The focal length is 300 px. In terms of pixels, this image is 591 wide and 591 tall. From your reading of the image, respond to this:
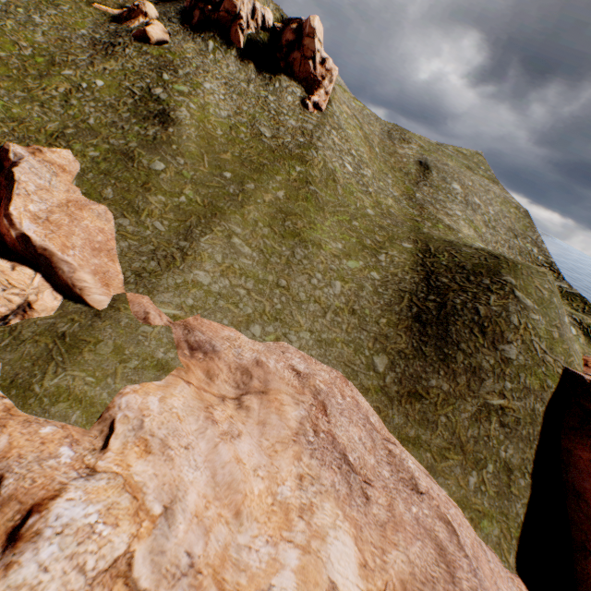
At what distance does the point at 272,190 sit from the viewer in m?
31.4

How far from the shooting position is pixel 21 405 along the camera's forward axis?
1444 centimetres

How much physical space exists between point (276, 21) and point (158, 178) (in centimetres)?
3676

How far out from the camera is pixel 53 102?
29.5 m

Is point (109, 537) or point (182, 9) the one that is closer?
point (109, 537)

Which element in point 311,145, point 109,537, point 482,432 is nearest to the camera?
point 109,537

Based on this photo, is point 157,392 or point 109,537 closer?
point 109,537

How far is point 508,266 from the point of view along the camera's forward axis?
92.7 ft

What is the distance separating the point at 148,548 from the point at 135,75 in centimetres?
4436

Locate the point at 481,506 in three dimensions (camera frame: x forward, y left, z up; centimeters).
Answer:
(1986, -1251, -1418)

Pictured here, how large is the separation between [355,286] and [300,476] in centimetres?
1658

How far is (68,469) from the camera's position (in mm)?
12812

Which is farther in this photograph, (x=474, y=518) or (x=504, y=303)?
(x=504, y=303)

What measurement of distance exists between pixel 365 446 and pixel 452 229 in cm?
3342

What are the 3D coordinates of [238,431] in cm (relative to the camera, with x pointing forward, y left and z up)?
(1638, 315, -755)

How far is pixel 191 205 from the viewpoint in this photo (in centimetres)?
2684

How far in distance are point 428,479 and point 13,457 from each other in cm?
2196

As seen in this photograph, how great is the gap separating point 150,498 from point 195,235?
1834 cm

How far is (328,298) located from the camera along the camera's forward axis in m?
25.7

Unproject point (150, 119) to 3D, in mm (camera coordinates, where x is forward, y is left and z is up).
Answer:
(31297, 15306, 18631)

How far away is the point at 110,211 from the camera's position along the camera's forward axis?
23.9 metres

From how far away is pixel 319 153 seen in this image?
3759 centimetres

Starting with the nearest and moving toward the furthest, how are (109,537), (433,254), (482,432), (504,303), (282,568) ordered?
(109,537), (282,568), (482,432), (504,303), (433,254)
